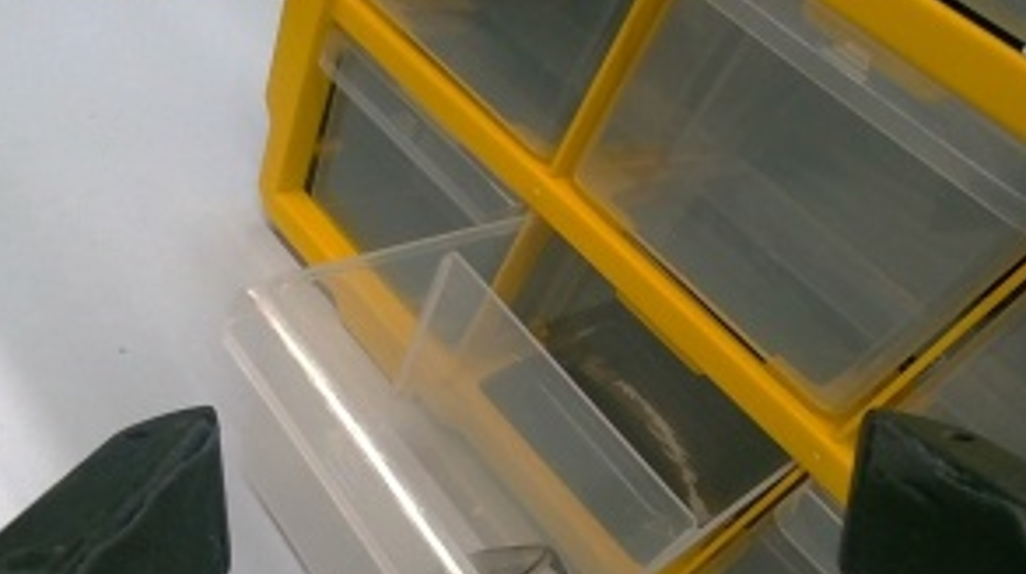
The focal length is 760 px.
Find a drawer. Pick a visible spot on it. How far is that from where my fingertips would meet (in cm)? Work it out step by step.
Where the fingertips would meet: at (528, 439), depth ≈ 11.2 cm
Drawer: at (831, 197), depth ≈ 19.4 cm
Forward = object depth - fingertip depth = 19.4 - 11.2 = 8.2 cm
Right of the fingertips ≈ 8.4 cm
Down from the fingertips ≈ -5.7 cm
Total distance = √(forward² + right² + down²) = √(8.2² + 8.4² + (-5.7)²) = 13.0 cm
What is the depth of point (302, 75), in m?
0.311
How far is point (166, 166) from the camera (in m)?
0.372
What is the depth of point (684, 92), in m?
0.214
